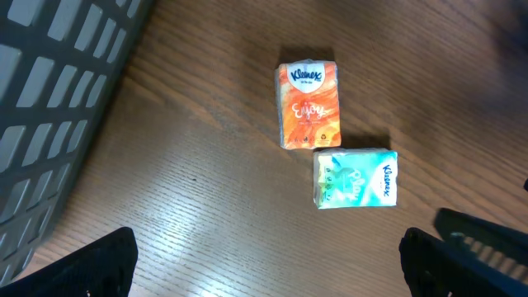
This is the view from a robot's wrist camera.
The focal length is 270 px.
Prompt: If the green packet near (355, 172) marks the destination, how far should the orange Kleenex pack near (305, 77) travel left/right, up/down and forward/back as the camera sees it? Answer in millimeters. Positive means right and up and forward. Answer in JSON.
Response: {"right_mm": 45, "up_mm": -82, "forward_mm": 7}

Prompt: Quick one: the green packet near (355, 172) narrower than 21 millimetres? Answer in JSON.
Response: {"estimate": false}

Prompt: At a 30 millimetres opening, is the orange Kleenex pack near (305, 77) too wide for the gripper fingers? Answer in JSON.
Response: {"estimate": true}

